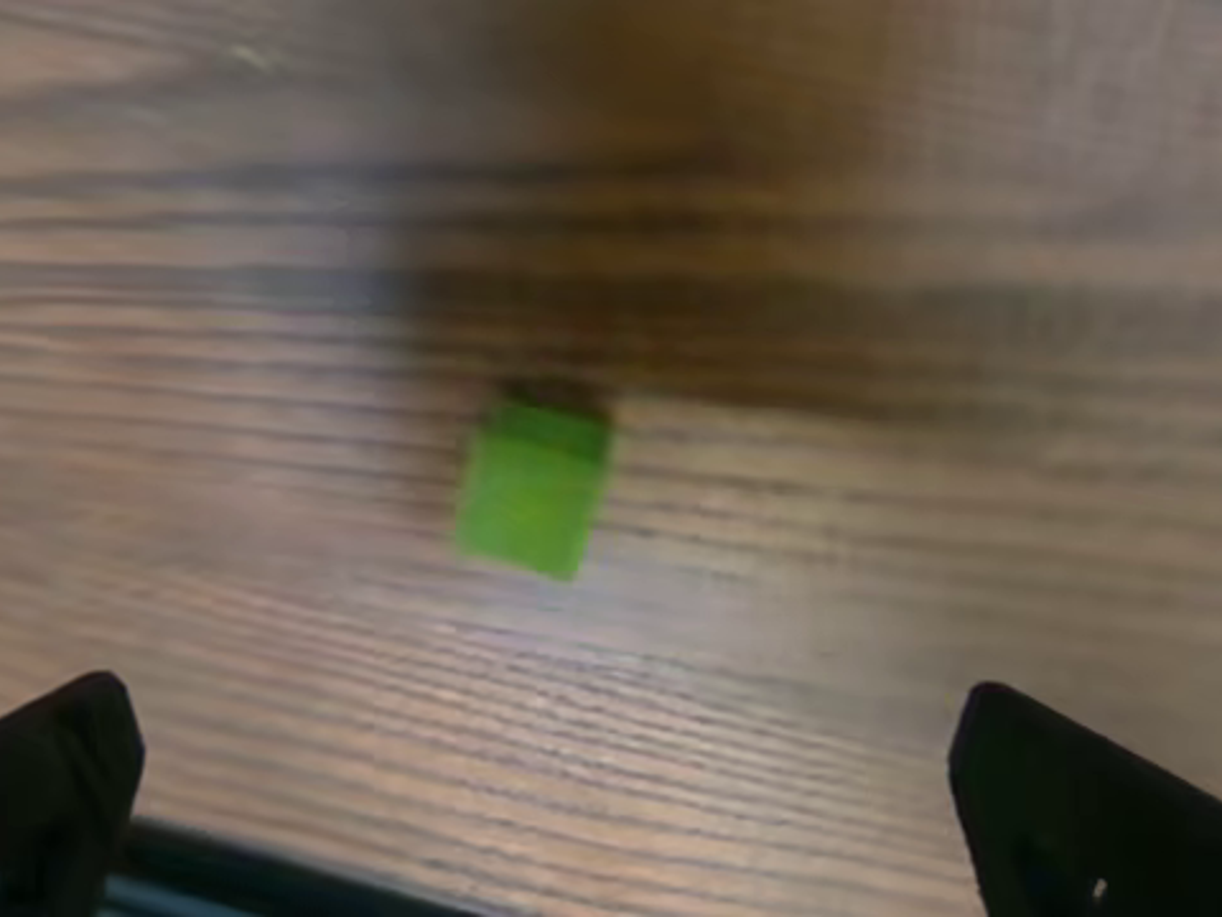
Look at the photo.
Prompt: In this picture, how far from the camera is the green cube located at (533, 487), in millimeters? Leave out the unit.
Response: 158

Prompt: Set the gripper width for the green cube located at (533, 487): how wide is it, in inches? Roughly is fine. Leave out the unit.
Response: 1

